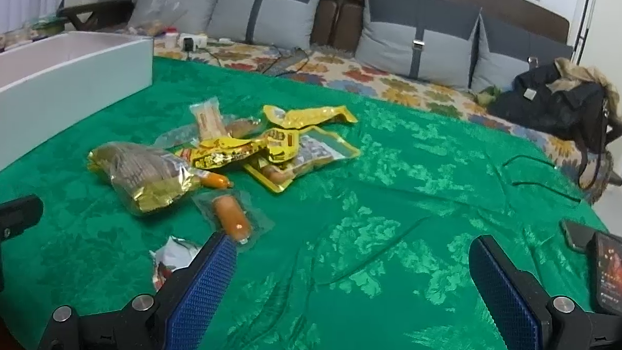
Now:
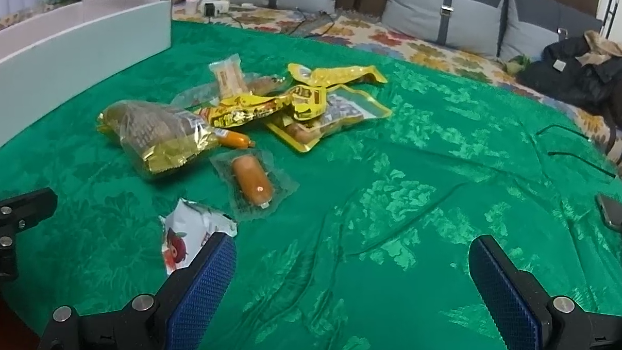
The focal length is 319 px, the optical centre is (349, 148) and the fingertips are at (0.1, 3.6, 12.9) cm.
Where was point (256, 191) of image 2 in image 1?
[236, 228]
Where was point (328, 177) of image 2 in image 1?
[301, 215]
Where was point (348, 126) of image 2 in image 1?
[319, 166]
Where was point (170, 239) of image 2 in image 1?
[161, 271]
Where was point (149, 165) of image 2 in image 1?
[139, 205]
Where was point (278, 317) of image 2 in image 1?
[258, 339]
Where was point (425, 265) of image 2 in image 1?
[390, 292]
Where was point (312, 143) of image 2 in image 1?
[285, 183]
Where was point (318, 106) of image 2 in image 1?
[291, 149]
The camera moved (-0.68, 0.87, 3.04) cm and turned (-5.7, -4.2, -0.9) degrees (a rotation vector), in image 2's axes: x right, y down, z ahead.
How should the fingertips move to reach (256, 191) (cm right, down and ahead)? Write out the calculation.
In image 1: (236, 228)
Lens distortion: small
Without the rotation = (236, 228) rotated by (5.7, 4.2, 0.9) degrees = (263, 192)
Disparity in x = 263 − 256 = 7 px, too small to triangulate
Depth ≈ 25.3 cm
Right of the camera ≈ -7.6 cm
Down from the camera ≈ 3.5 cm
Offset = (right, down, depth) − fingertips = (-7.6, 3.5, 25.3) − (0.1, 3.6, 12.9) = (-7.7, -0.1, 12.4) cm
Between the fingers? no
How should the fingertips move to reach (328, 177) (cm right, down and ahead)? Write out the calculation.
In image 1: (301, 215)
Lens distortion: small
Without the rotation = (301, 215) rotated by (5.7, 4.2, 0.9) degrees = (324, 181)
Disparity in x = 324 − 328 = -4 px, too small to triangulate
Depth ≈ 30.7 cm
Right of the camera = (x − centre x) × depth / focal length = (328 − 349) × 30.7 / 319 = -2.0 cm
Down from the camera = (y − centre y) × depth / focal length = (177 − 148) × 30.7 / 319 = 2.8 cm
Offset = (right, down, depth) − fingertips = (-2.0, 2.8, 30.7) − (0.1, 3.6, 12.9) = (-2.1, -0.8, 17.8) cm
Between the fingers? no
